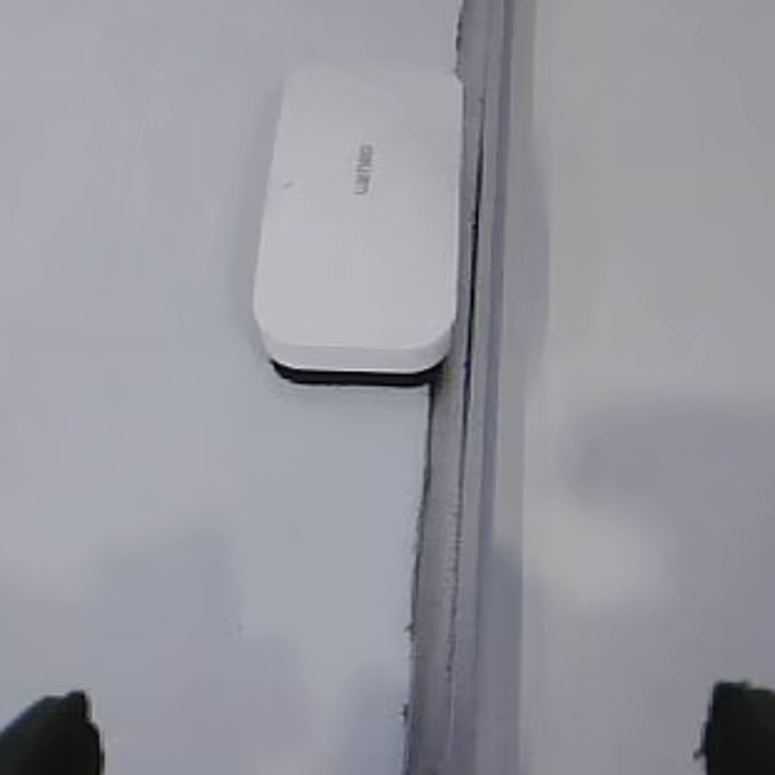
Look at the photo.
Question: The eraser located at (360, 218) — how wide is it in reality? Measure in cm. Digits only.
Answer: 6.2

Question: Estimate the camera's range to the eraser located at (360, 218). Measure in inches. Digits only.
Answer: 14.9

